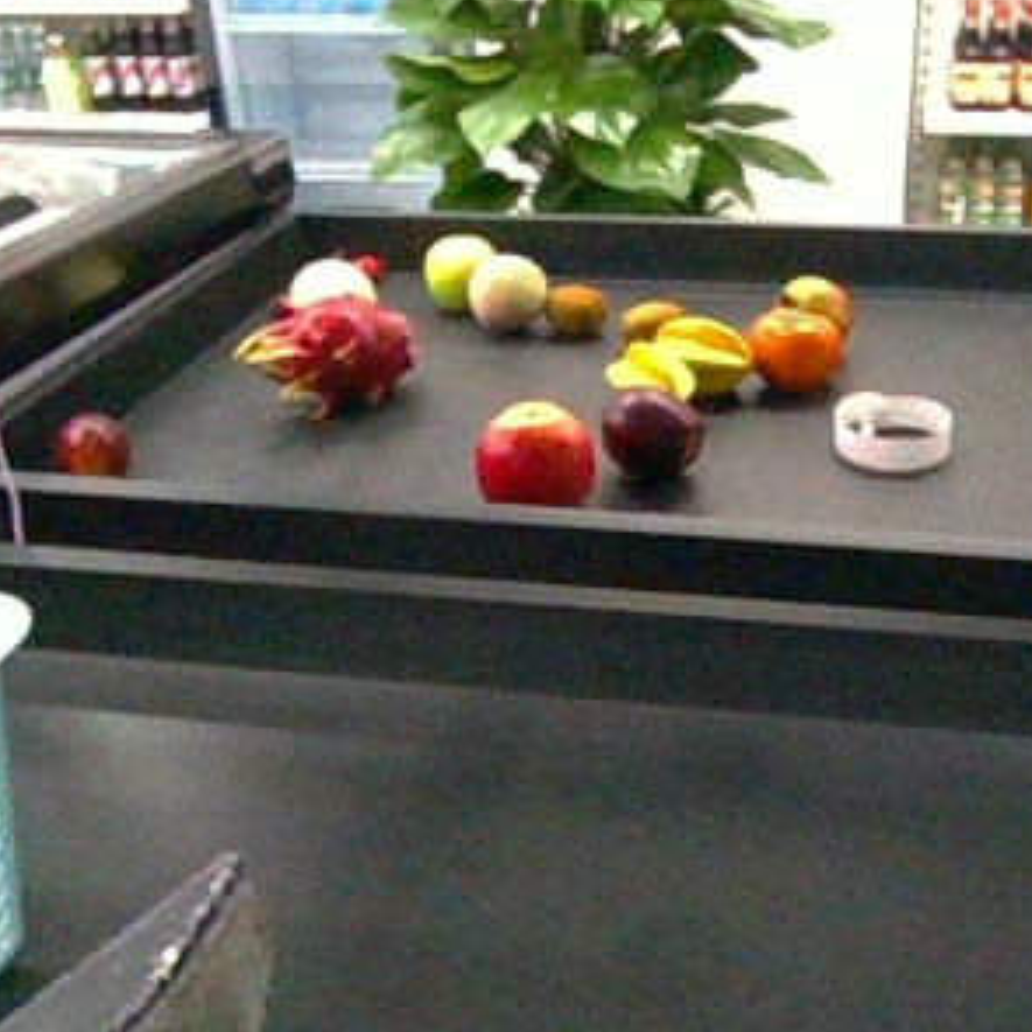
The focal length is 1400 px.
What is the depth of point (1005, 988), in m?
0.672
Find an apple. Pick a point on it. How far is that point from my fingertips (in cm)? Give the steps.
Where the fingertips would meet: pixel (797, 889), depth ≈ 10.0 cm
Apple: pixel (533, 453), depth ≈ 107.1 cm
Forward = object depth - fingertip depth = 107.1 - 10.0 = 97.1 cm
Right of the fingertips ≈ -12.6 cm
Down from the fingertips ≈ -11.8 cm
Total distance = √(forward² + right² + down²) = √(97.1² + (-12.6)² + (-11.8)²) = 98.6 cm
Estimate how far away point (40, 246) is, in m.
1.256
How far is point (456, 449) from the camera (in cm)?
120.4
